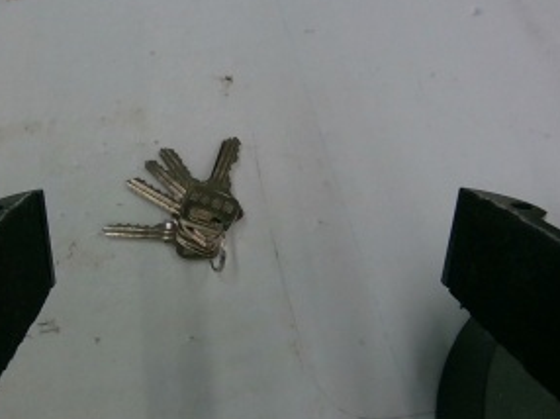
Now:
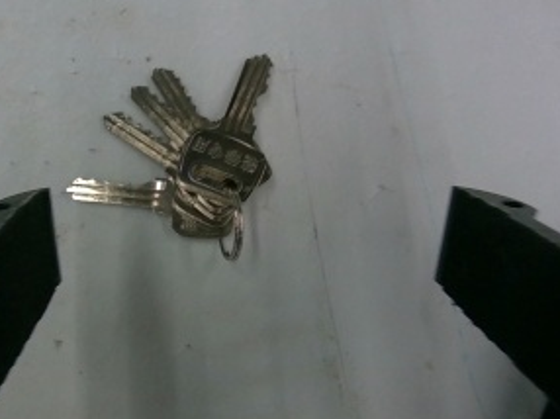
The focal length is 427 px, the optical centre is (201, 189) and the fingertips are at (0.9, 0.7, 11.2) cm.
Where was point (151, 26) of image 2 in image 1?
[157, 120]
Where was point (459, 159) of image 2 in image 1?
[369, 201]
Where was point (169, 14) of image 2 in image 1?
[169, 112]
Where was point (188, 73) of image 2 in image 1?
[184, 150]
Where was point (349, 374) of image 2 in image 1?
[306, 352]
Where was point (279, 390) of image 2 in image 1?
[258, 365]
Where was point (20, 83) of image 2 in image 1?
[67, 160]
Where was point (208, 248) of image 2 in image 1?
[202, 267]
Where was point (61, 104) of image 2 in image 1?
[97, 174]
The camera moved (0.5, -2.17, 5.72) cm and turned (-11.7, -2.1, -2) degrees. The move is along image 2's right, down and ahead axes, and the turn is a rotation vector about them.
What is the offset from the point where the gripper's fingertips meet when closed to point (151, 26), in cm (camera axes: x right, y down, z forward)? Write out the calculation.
In image 1: (157, 120)
Lens distortion: small
With the camera's turn undone = (157, 120) rotated by (11.7, 2.1, 2) degrees = (175, 25)
Disparity in x = 175 − 151 = 24 px
Pixels from centre = 175 − 201 = -26 px
Depth = (focal length × move right − pixels from centre × move ahead) / disparity = (427 × 0.5 − (-26) × 5.72) / 24 = (213.5 − (-148.72)) / 24 = 362.22 / 24 = 15.1 cm
Right of the camera = (x − centre x) × depth / focal length = (151 − 201) × 15.1 / 427 = -1.8 cm
Down from the camera = (y − centre y) × depth / focal length = (26 − 189) × 15.1 / 427 = -5.8 cm
Offset = (right, down, depth) − fingertips = (-1.8, -5.8, 15.1) − (0.9, 0.7, 11.2) = (-2.7, -6.5, 3.9) cm
Between the fingers? no
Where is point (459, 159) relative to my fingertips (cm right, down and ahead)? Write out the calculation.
In image 1: (369, 201)
Lens distortion: small
With the camera's turn undone = (369, 201) rotated by (11.7, 2.1, 2) degrees = (391, 119)
Disparity in x = 391 − 459 = -68 px
Pixels from centre = 391 − 201 = 190 px
Depth = (focal length × move right − pixels from centre × move ahead) / disparity = (427 × 0.5 − 190 × 5.72) / (-68) = (213.5 − 1086.8) / (-68) = -873.3 / (-68) = 12.8 cm
Right of the camera = (x − centre x) × depth / focal length = (459 − 201) × 12.8 / 427 = 7.7 cm
Down from the camera = (y − centre y) × depth / focal length = (159 − 189) × 12.8 / 427 = -0.9 cm
Offset = (right, down, depth) − fingertips = (7.7, -0.9, 12.8) − (0.9, 0.7, 11.2) = (6.8, -1.6, 1.6) cm
Between the fingers? no
